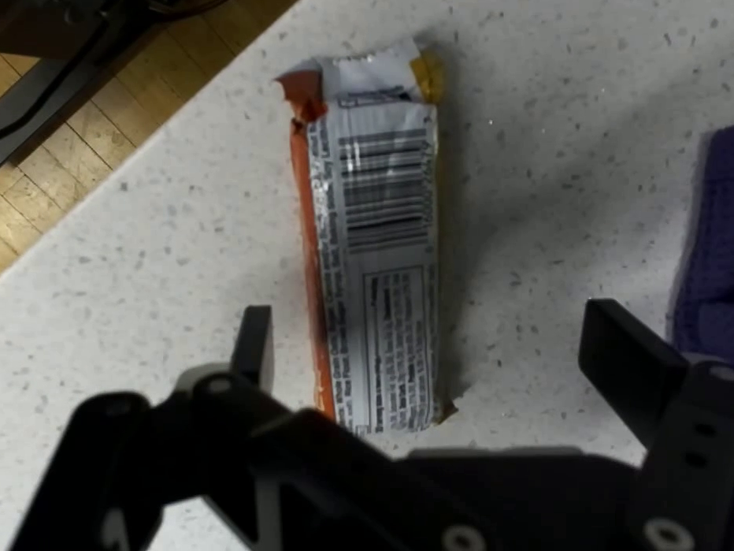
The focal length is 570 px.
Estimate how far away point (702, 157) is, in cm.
18.8
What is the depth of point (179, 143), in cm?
17.1
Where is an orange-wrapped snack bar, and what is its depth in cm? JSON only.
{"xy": [365, 98], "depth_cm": 15.3}
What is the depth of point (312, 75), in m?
0.160
